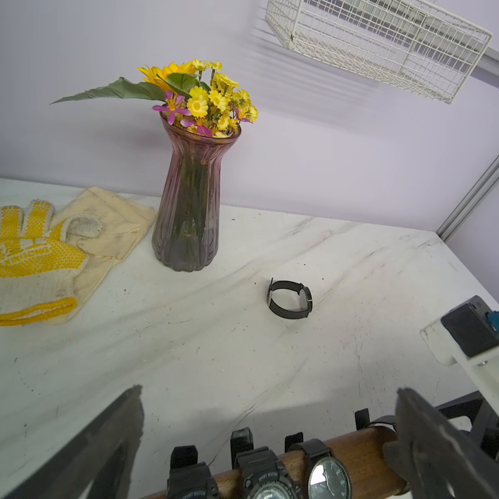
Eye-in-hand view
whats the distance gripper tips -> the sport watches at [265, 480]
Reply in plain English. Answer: Estimated at 6.2 inches.
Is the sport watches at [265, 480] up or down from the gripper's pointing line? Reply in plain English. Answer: The gripper should go down.
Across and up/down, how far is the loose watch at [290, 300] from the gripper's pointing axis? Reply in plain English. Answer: You'd move 1.1 inches right and 8.0 inches down.
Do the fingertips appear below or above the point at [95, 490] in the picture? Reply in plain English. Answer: In the picture, the fingertips are above the point at [95, 490].
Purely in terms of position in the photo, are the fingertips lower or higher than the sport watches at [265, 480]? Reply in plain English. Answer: In the photo, the fingertips appear higher than the sport watches at [265, 480].
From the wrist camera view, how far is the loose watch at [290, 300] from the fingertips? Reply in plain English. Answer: My estimate: 15.0 inches.
